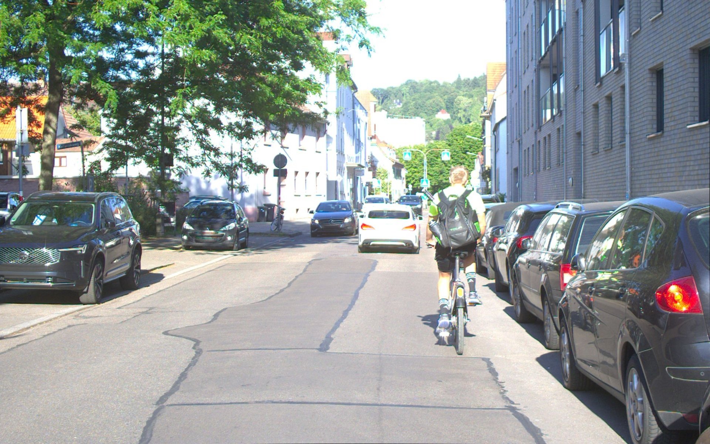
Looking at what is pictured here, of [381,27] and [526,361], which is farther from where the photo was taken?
[381,27]

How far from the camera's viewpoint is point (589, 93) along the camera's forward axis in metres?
37.6

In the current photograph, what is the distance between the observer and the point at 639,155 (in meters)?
25.9

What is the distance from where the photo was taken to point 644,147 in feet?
84.7

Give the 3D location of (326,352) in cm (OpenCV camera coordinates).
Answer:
(-26, 133, 1258)

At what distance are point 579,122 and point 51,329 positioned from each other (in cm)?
2620

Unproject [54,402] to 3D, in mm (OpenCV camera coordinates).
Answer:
(-2273, 1405, 9677)

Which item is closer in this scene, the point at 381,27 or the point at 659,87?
the point at 659,87

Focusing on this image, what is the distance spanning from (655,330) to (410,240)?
91.7ft

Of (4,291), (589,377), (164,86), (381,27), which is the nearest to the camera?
(589,377)

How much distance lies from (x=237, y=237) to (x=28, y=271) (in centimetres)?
1904

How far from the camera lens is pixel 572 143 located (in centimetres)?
4217

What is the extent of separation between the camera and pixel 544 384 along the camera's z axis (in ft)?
35.5

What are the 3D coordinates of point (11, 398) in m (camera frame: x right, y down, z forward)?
(-2.68, 1.41, 9.95)

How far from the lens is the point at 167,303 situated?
1954 cm

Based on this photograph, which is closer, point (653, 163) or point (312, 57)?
point (653, 163)

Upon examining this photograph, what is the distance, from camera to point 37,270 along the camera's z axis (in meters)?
19.5

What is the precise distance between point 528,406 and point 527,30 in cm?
6272

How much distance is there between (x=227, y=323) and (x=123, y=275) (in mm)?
5808

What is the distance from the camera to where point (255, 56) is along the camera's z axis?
110 ft

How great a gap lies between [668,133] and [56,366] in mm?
15284

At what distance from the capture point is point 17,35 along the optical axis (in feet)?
82.0

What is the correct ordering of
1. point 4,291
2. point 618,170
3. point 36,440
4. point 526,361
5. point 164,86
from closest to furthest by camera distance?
1. point 36,440
2. point 526,361
3. point 4,291
4. point 618,170
5. point 164,86
